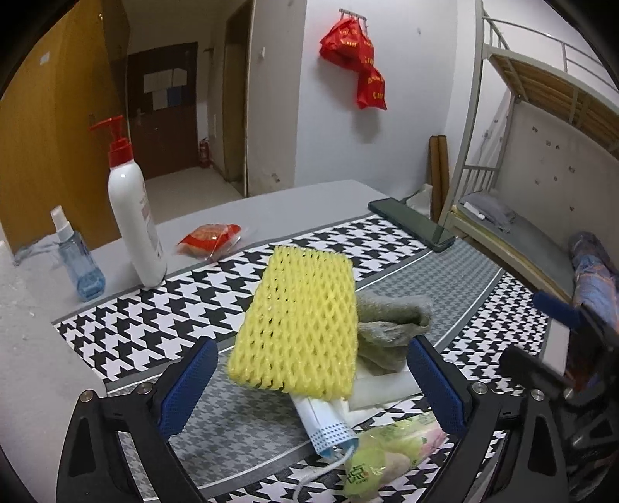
Q: Which one is closer up, the surface at (146, 180) or the surface at (279, 404)?
[A] the surface at (279, 404)
[B] the surface at (146, 180)
A: [A]
Q: As seen in the photo, which lies farther from the camera: the surface at (142, 145) or the surface at (127, 363)?
[A] the surface at (127, 363)
[B] the surface at (142, 145)
A: [B]
Q: Could you tell me how far apart the surface at (443, 370) and the surface at (146, 180) really are?
[A] 13255 mm
[B] 3947 mm
[C] 7234 mm
[D] 2154 mm
A: [B]
Q: Could you estimate how far the surface at (443, 370) is from the camera?
[A] 41 mm
[B] 152 mm
[C] 79 mm
[D] 21 mm
A: [C]
Q: how far the surface at (279, 404) from the surface at (355, 313)
[A] 93 mm
[B] 169 mm
A: [A]
